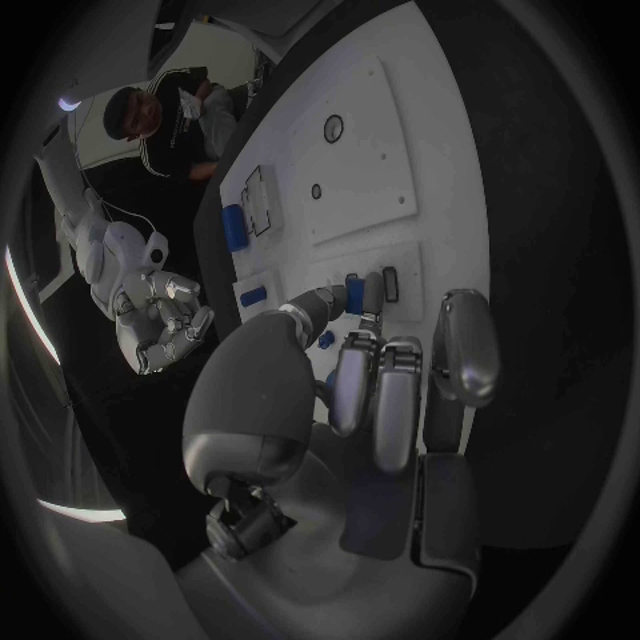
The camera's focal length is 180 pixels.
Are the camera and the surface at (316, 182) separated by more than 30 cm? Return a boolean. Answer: false
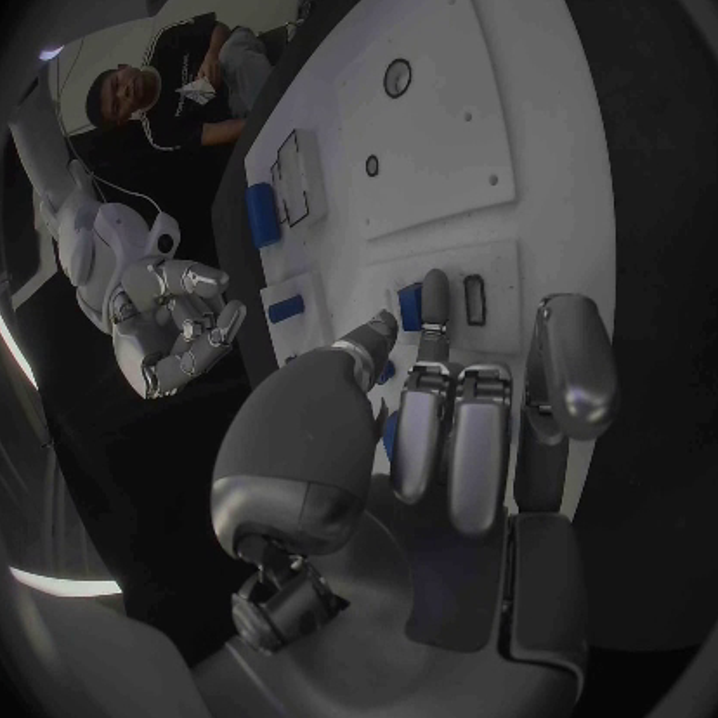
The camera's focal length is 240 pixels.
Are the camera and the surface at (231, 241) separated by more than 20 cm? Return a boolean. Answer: true
